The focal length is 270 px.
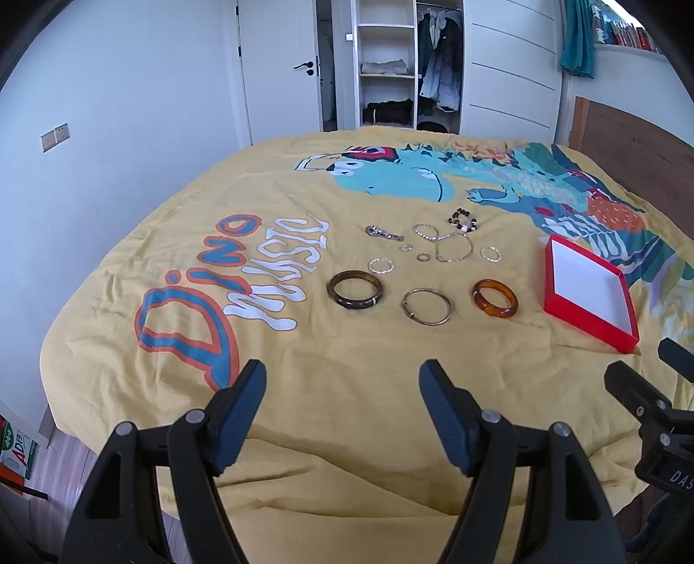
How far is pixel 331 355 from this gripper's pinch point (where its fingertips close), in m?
0.164

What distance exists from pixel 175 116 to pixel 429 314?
1994mm

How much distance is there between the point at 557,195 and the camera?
0.648m

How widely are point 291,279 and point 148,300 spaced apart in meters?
0.251

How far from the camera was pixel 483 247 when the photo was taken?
44.2cm

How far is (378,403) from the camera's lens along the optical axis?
0.246 meters

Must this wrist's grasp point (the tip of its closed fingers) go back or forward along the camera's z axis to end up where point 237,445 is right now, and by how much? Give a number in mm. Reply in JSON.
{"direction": "back", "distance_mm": 58}

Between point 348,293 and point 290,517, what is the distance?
0.922 ft

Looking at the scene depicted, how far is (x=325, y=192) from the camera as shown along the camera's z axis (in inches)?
23.71

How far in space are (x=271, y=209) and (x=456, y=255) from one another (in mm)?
391

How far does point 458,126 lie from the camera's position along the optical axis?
135.9 cm

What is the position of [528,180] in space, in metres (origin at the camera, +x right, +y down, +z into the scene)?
(0.647, -0.391, 0.706)

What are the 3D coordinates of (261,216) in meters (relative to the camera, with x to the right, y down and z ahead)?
(-0.173, -0.160, 0.529)

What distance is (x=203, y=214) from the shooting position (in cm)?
57.6

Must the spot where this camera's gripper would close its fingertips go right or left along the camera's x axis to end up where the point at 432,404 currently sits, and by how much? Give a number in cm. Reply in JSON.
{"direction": "right", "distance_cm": 3.5}

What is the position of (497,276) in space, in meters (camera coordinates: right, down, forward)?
(0.253, -0.027, 0.385)

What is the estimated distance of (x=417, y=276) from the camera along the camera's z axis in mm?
391

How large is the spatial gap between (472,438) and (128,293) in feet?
1.770

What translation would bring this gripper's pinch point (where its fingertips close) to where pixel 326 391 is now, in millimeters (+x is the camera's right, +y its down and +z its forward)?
(-17, 66, 127)

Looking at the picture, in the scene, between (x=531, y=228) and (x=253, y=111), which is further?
(x=253, y=111)

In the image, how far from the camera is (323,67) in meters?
1.474

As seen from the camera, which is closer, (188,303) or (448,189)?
(188,303)

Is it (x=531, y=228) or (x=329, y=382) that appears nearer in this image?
(x=329, y=382)

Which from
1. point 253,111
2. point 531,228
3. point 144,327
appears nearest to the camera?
point 144,327

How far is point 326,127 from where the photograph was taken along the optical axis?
5.683ft

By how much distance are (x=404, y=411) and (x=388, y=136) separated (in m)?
1.142

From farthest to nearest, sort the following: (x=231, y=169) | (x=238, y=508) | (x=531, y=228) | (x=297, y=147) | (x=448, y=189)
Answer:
(x=297, y=147), (x=231, y=169), (x=448, y=189), (x=531, y=228), (x=238, y=508)
